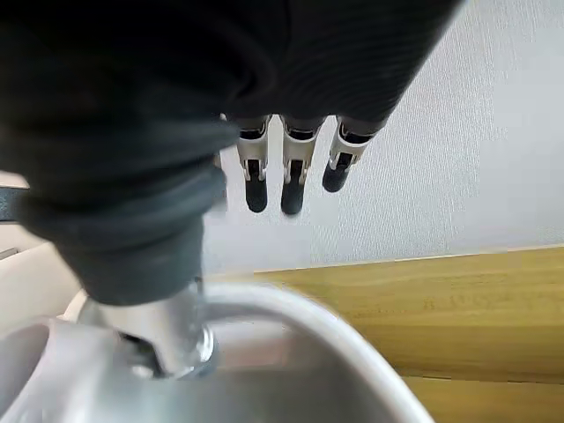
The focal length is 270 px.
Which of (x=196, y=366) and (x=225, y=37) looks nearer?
(x=225, y=37)

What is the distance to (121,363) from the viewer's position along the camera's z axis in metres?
0.128

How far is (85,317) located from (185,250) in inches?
6.64

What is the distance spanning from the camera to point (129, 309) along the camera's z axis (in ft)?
0.214

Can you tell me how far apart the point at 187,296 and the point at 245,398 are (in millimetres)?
105

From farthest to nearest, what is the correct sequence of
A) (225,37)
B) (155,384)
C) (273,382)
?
(273,382) > (155,384) > (225,37)

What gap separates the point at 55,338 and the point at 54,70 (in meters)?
0.134

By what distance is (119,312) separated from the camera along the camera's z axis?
0.066 m

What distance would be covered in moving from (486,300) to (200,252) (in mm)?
168

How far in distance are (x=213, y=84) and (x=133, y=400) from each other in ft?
0.552

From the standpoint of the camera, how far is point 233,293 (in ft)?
0.569

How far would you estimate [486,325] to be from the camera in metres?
0.154

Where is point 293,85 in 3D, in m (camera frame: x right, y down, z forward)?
(0.004, -0.028, 0.054)

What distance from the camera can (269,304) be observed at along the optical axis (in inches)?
6.27

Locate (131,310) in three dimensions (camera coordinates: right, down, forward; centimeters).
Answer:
(-3.5, 2.2, 6.6)

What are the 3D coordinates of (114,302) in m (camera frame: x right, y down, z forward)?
(-0.038, 0.019, 0.064)

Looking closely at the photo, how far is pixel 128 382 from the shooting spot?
4.95 inches

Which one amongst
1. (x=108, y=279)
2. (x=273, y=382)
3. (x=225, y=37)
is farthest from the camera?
(x=273, y=382)

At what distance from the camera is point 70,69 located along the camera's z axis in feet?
0.117

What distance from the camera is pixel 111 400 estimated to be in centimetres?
12.6

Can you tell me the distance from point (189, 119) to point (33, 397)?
0.158 m

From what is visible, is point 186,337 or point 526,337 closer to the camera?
point 186,337

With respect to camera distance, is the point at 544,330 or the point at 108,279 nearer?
the point at 108,279
